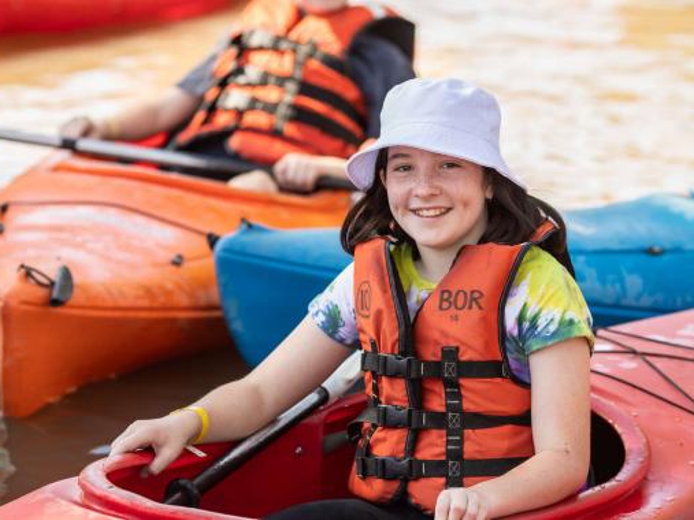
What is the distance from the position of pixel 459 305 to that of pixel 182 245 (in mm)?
2912

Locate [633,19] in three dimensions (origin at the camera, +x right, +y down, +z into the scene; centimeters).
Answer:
(187, -157, 1763)

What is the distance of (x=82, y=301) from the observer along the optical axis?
630 cm

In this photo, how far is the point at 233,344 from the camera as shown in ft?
23.3

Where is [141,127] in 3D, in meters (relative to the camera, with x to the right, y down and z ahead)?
(-0.60, -0.39, 7.88)

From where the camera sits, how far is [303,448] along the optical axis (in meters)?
4.34

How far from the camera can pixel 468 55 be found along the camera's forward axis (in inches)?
601

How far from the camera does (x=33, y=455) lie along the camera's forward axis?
6103mm

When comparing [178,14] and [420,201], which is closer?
[420,201]

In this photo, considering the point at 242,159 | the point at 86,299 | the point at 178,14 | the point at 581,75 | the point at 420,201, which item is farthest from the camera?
the point at 178,14

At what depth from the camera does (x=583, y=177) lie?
34.7 feet

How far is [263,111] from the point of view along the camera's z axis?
297 inches

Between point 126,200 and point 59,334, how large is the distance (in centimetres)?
80

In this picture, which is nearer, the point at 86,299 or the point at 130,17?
the point at 86,299

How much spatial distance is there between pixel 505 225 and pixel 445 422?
0.32 m

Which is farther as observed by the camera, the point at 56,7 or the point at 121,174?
the point at 56,7

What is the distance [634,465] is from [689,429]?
49 centimetres

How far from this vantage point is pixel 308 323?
424 cm

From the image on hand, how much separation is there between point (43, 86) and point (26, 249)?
7.13 meters

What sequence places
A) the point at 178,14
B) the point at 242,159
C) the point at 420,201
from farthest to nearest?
the point at 178,14 → the point at 242,159 → the point at 420,201

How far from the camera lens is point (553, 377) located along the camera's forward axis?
12.3ft

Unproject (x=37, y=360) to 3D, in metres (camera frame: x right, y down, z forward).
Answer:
(-0.72, 0.23, 6.25)

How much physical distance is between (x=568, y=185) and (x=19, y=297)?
14.9ft
